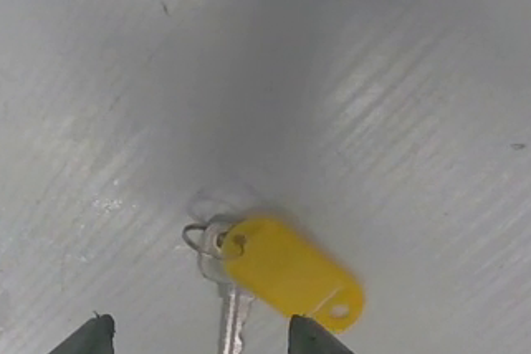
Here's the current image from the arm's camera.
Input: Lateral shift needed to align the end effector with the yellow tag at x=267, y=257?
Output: 1.9 cm right.
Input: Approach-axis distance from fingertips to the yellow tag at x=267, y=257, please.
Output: 3.4 cm.
